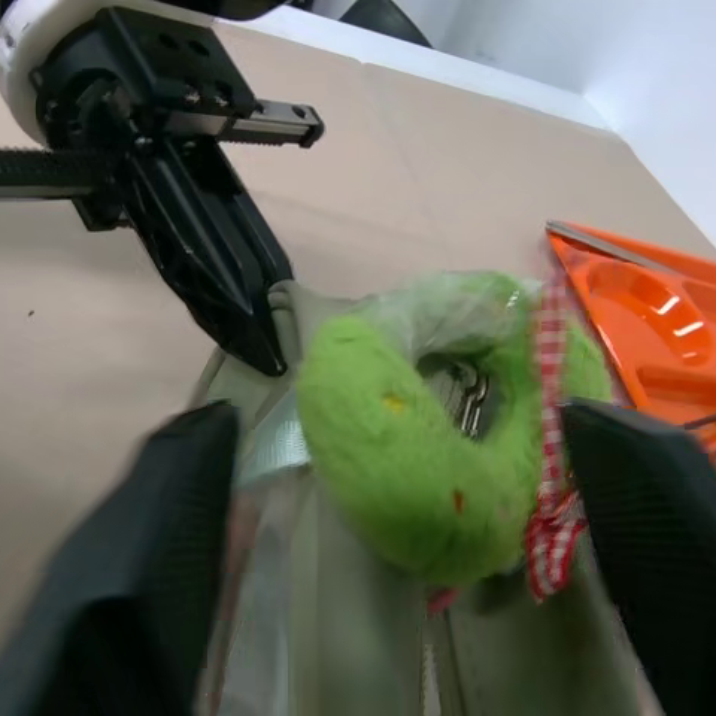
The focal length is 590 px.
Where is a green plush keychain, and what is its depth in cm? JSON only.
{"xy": [442, 500], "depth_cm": 8.4}
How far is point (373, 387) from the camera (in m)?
0.089
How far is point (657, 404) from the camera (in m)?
0.422
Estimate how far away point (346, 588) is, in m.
0.093
